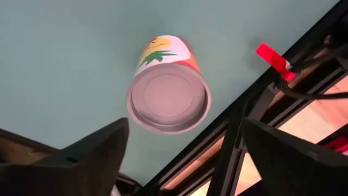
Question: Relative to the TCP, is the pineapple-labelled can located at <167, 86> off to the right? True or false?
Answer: false

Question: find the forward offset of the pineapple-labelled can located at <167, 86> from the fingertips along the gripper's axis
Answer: 0.045 meters

